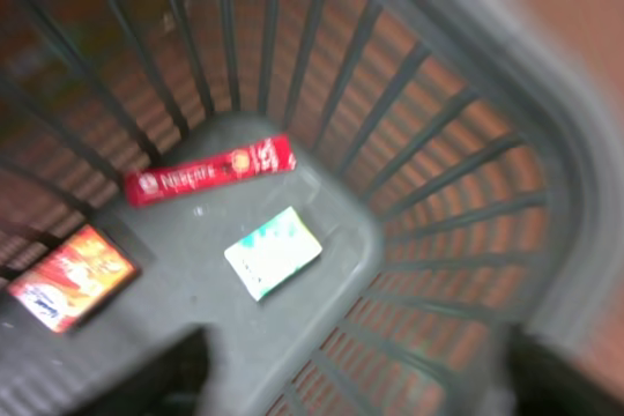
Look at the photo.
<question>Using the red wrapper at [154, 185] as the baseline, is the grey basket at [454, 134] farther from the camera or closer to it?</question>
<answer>Closer.</answer>
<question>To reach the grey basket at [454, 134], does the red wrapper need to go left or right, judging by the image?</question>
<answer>Right.</answer>
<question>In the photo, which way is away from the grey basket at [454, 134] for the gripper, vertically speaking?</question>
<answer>Down.</answer>
